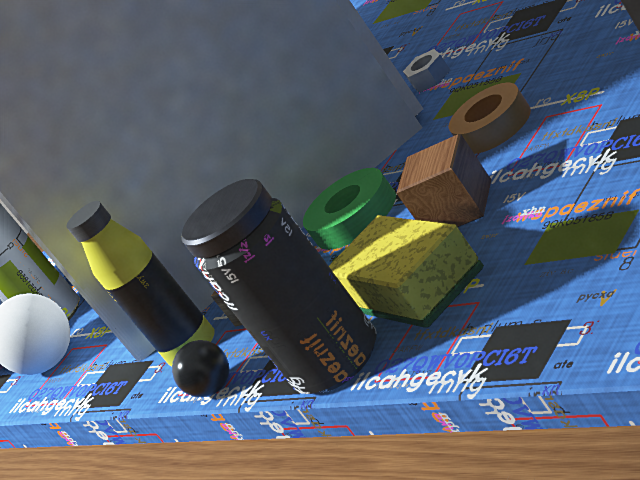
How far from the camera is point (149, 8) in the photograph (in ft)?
3.79

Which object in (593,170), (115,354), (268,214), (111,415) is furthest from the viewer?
(115,354)

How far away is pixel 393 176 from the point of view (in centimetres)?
121.5

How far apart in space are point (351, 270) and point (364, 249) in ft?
0.07

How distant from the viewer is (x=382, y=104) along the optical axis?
1.24m

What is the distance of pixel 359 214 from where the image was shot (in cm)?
115.8

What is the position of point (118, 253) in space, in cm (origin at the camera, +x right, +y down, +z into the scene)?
(-14.4, 1.0, 113.2)

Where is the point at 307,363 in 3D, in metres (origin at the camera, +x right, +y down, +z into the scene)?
(-0.008, 0.078, 0.999)

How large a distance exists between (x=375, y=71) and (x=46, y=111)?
257 mm

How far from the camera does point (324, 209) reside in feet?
3.91

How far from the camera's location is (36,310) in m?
1.28

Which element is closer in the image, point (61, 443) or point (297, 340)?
point (297, 340)

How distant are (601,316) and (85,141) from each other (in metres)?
0.44

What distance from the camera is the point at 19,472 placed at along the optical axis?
108.16 inches

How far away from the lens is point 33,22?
3.703ft

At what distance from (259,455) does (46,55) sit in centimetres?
126.6

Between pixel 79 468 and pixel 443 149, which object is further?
pixel 79 468

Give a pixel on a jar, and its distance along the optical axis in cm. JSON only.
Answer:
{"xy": [279, 287], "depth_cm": 97.4}
